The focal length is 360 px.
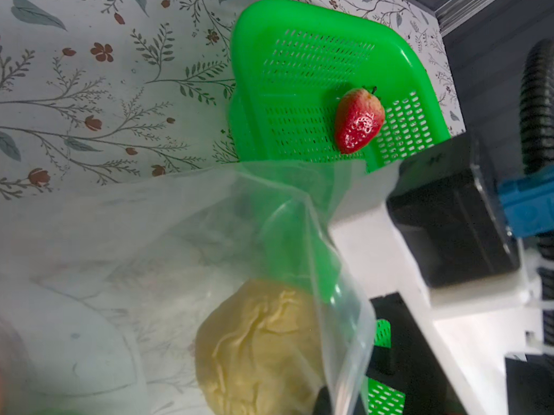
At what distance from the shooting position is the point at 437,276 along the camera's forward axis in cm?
9.0

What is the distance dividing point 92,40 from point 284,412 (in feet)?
1.028

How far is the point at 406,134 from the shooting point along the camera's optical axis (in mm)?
431

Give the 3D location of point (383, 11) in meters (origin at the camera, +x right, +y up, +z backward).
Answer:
(0.182, 0.310, -0.578)

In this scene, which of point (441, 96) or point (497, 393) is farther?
point (441, 96)

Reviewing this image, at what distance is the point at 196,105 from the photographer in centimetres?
35.2

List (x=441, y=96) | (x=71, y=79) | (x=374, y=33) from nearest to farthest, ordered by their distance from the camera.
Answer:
1. (x=71, y=79)
2. (x=374, y=33)
3. (x=441, y=96)

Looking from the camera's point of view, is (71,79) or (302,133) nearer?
(71,79)

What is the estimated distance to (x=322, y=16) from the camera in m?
0.328

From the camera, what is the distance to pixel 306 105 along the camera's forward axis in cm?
42.3

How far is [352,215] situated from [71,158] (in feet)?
0.848

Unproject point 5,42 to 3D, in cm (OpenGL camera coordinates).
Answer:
(-18.6, 10.9, -28.5)

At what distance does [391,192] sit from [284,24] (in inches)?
10.44

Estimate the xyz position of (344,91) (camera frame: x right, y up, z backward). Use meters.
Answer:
(0.089, 0.140, -0.452)

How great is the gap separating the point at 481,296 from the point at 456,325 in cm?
1.6

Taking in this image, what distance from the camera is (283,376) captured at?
110mm

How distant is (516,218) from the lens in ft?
0.274

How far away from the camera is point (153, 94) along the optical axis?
1.090ft

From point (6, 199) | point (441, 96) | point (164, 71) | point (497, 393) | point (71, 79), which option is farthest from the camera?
point (441, 96)

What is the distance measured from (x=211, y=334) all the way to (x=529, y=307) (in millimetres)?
101

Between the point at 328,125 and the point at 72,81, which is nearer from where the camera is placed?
the point at 72,81

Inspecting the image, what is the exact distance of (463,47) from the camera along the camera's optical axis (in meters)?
0.709

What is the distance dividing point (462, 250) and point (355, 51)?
13.86 inches
